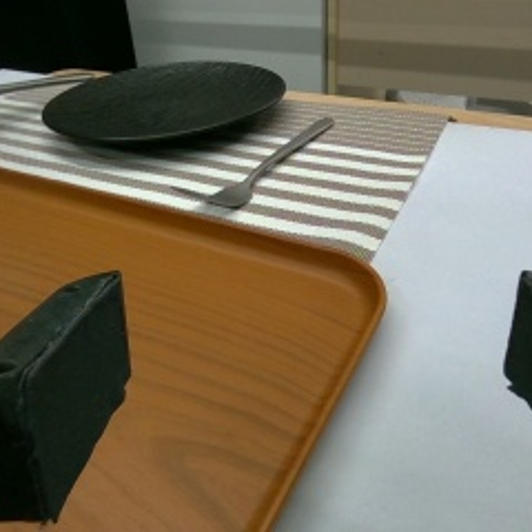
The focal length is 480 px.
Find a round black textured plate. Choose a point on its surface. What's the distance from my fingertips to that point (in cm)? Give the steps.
Where the fingertips would meet: pixel (312, 293), depth: about 11.2 cm
Round black textured plate: pixel (165, 103), depth: about 44.5 cm
Forward = object depth - fingertip depth = 44.5 - 11.2 = 33.3 cm
Right of the fingertips: about -10.9 cm
Down from the fingertips: about -15.6 cm
Distance = sqrt(forward^2 + right^2 + down^2) = sqrt(33.3^2 + (-10.9)^2 + (-15.6)^2) = 38.4 cm
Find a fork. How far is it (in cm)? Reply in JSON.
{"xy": [233, 193], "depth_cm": 30.8}
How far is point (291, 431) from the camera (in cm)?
16.5
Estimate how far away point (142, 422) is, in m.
0.171
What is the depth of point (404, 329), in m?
0.204
